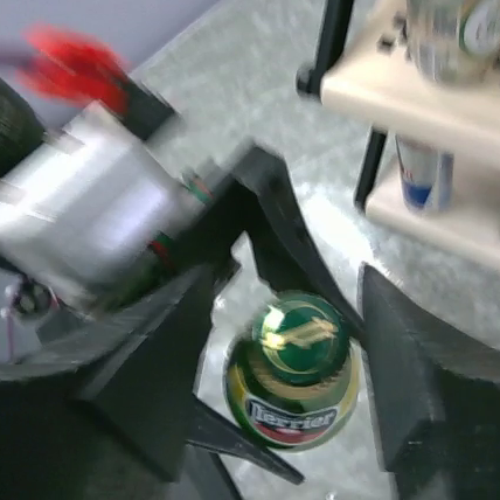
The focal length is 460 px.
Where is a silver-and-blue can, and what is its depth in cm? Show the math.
Pixel: (426, 167)
Opposite edges: (401, 174), (452, 174)
Span in the image = 452 − 401 = 51 px
Actual span ≈ 4.9 cm
Distance from the camera = focal length × actual span / span in the image = 460 × 4.9 / 51 = 44.2 cm
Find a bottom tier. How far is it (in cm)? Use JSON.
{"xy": [466, 230], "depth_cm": 48.5}
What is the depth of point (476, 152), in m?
0.311
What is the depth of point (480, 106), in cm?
31.2
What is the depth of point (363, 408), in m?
0.465
